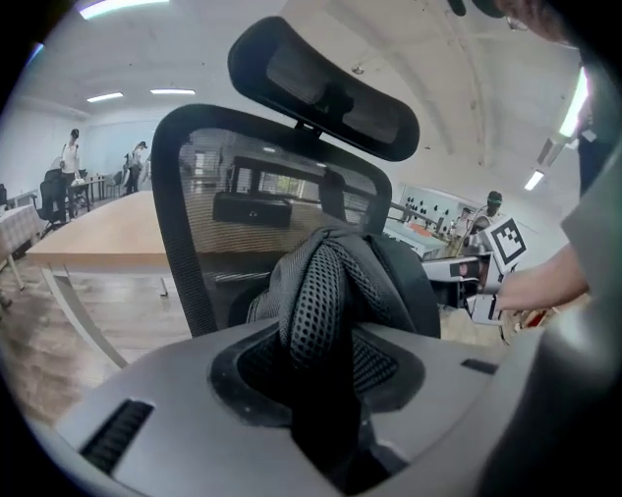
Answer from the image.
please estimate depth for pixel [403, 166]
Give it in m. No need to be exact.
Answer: 5.22
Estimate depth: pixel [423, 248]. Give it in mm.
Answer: 1058
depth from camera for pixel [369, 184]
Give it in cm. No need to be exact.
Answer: 37
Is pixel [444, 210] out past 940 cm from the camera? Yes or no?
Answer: no
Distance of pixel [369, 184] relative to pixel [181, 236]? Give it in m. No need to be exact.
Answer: 0.43
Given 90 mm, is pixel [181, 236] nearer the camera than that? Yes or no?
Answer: no
